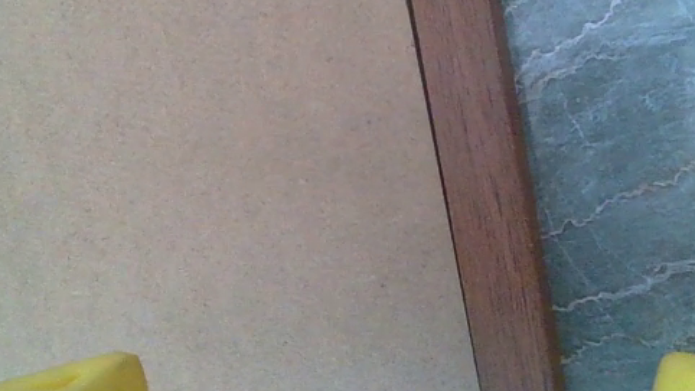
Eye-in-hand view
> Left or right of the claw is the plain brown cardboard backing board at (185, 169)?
left
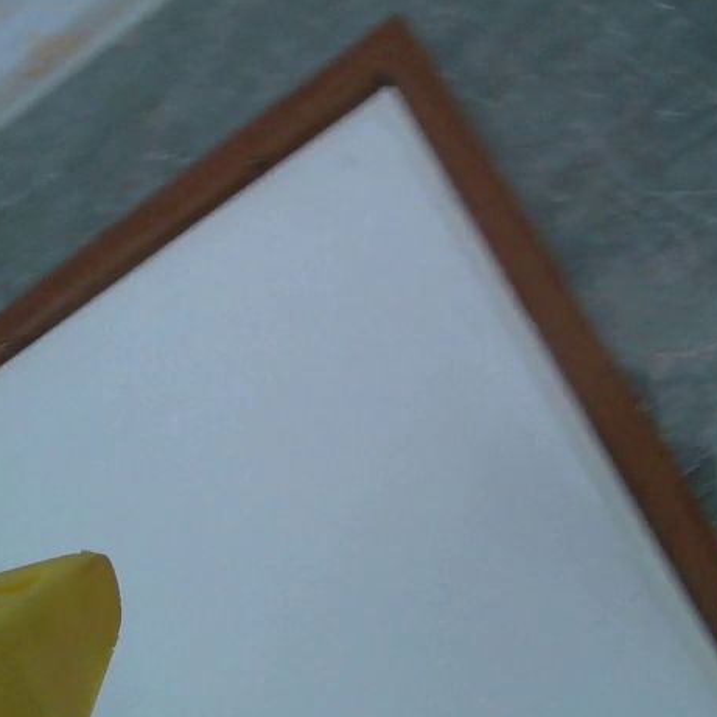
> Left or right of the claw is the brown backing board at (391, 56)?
left
